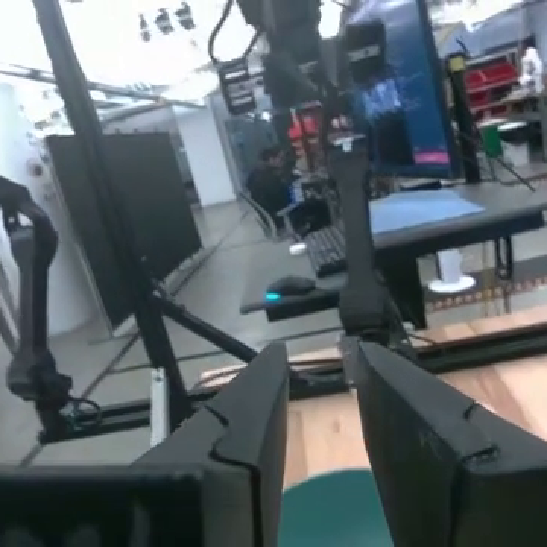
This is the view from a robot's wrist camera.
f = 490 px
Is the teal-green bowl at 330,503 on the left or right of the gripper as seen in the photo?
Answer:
Right, no doubt.
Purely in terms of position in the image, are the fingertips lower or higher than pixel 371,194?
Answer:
In the image, the fingertips appear lower than pixel 371,194.
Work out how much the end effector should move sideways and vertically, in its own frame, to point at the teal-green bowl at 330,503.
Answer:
It's 3.4 cm right and 24.7 cm down.
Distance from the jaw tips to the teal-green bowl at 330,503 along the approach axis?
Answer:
Close to 20.2 cm.
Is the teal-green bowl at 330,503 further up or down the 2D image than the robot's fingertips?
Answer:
In the 2D image, the teal-green bowl at 330,503 appears further down.
